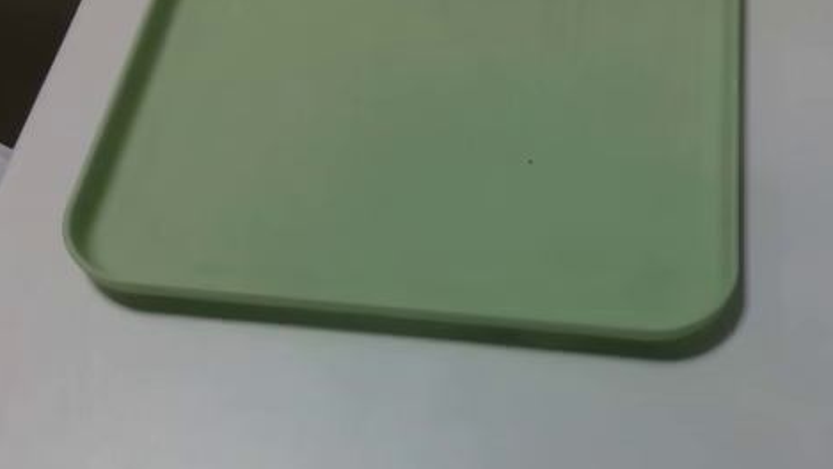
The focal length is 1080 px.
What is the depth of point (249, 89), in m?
0.475
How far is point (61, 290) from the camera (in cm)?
42.3
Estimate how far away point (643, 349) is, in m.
0.410
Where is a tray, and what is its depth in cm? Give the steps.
Pixel: (402, 121)
Endpoints: (100, 132), (737, 132)
Size in the image = 737 - 100 = 637 px
True size ~ 26.8 cm
Distance from the camera = focal length * true size / size in the image = 1080 * 26.8 / 637 = 45.4 cm
